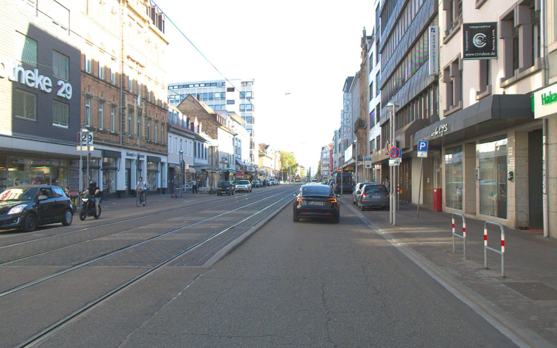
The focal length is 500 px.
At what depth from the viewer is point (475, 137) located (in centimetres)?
1999

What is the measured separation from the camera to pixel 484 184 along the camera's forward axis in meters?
19.5

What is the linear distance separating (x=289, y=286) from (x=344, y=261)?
2.87 m

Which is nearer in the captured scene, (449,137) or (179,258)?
(179,258)

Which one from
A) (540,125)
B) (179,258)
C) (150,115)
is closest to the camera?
(179,258)

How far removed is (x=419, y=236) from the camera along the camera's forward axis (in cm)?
1496

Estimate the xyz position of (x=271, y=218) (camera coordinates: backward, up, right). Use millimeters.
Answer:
(-20759, -1754, -304)

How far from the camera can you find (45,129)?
31.3 metres

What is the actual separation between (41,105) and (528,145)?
88.9 ft

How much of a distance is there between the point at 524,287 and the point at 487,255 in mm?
3346

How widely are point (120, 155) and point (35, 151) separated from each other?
15.5m

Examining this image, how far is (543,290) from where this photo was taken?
7.34 meters

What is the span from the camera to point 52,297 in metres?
6.68

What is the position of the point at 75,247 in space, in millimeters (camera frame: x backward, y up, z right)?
(-12091, -1667, -4851)

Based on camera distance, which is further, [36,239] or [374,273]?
[36,239]

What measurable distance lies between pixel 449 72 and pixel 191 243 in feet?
51.2

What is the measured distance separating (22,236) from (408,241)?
11441 mm

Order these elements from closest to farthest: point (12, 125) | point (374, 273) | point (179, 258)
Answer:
1. point (374, 273)
2. point (179, 258)
3. point (12, 125)

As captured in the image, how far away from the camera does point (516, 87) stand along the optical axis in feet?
52.5

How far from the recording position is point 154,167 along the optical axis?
54.0 metres

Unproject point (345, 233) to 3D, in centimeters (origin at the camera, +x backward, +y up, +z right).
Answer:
(-1603, -181, 215)

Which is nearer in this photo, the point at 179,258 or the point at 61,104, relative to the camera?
the point at 179,258

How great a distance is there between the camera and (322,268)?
9194 millimetres
